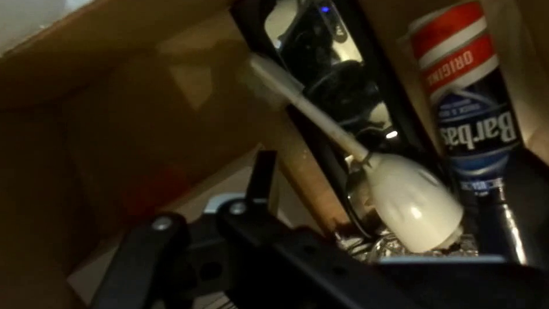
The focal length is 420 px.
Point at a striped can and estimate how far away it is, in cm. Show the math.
Position in the image: (472, 112)
Edges: (441, 9), (498, 198)
Span in pixels = sqrt((498 - 441)**2 + (198 - 9)**2) = 197 px
True span ~ 8.6 cm
Distance from the camera = focal length * true span / span in pixels = 420 * 8.6 / 197 = 18.3 cm
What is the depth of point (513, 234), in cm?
18.8
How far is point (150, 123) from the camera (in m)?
0.233
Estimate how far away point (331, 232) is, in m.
0.239
